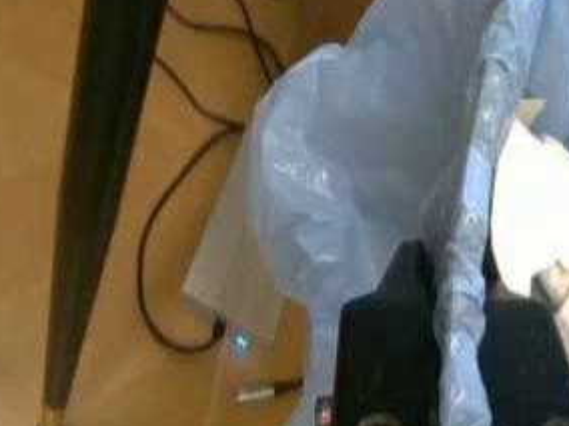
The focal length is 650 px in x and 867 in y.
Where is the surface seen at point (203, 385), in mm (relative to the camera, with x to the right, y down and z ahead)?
(-107, 178, 904)

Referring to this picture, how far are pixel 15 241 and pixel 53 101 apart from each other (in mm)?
182

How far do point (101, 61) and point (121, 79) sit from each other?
0.01 m

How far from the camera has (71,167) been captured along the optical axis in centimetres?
50.8

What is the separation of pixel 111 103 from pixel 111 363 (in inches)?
19.23

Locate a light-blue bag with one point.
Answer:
(369,139)

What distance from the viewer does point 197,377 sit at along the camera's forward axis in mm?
905

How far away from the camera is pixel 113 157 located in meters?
0.50

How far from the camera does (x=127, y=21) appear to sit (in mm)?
418

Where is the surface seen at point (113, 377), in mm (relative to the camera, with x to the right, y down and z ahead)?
(-219, 163, 882)

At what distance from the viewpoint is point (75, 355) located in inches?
26.83

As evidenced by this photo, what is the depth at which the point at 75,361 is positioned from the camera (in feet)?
2.25

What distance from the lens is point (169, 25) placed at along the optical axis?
113.3 centimetres

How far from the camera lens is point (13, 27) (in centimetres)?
106.0
